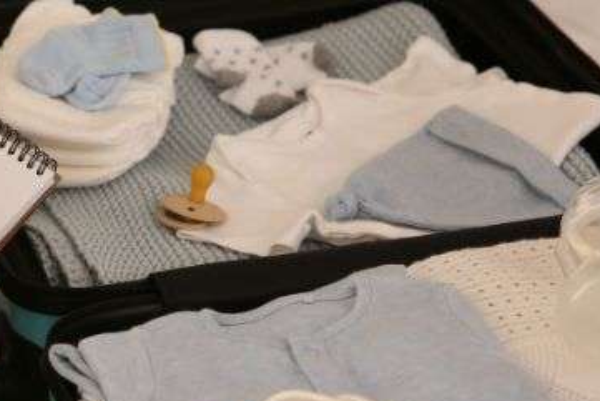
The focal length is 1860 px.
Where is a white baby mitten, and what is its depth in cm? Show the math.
Pixel: (258, 70)
Edge pixels: (198, 59), (326, 75)
Size in the image = √((326 - 198)² + (75 - 59)²) = 129 px
Real size ≈ 8.4 cm
Depth = focal length × real size / size in the image = 1860 × 8.4 / 129 = 121.1 cm
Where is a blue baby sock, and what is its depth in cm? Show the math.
Pixel: (92, 54)
Edge pixels: (20, 72), (160, 35)
Size in the image = √((160 - 20)² + (72 - 35)²) = 145 px
Real size ≈ 8.8 cm
Depth = focal length × real size / size in the image = 1860 × 8.8 / 145 = 112.9 cm
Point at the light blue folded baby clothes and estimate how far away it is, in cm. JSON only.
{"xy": [280, 351], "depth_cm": 94.9}
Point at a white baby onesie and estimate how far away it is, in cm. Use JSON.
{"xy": [358, 133], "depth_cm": 116.8}
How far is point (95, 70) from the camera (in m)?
1.125
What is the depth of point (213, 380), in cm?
93.5
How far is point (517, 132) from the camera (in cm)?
112.9
